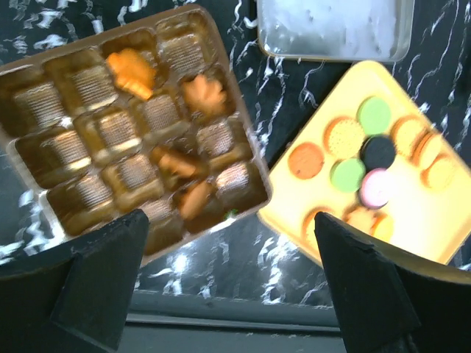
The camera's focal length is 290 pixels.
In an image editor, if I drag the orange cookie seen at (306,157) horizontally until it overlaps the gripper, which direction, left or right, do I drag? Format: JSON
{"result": "left"}
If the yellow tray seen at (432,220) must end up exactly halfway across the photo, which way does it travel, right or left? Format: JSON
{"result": "left"}
